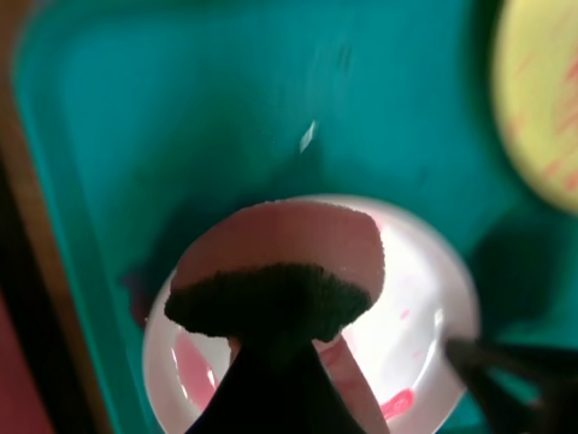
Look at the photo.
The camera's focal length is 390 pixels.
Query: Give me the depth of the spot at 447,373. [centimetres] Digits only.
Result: 24.0
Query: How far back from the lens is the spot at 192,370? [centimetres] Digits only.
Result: 22.6
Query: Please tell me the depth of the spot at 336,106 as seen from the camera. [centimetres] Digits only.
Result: 19.6
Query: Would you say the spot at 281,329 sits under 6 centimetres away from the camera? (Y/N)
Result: N
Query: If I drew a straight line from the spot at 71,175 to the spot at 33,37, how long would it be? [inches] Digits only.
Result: 2.5
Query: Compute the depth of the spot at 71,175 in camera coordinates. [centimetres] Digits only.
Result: 19.2
